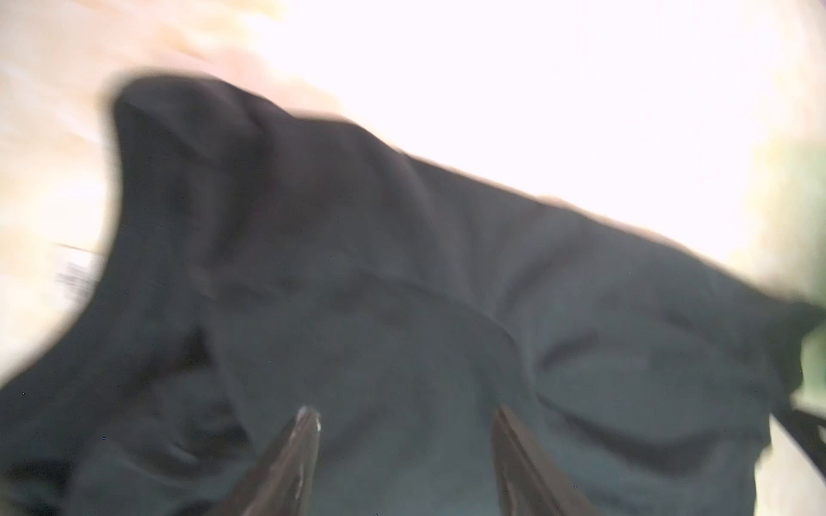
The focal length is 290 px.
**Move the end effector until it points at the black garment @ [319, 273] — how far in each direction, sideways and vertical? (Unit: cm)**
4.9 cm left and 0.1 cm up, roughly.

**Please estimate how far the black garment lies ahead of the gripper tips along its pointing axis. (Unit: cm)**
Roughly 9.2 cm.

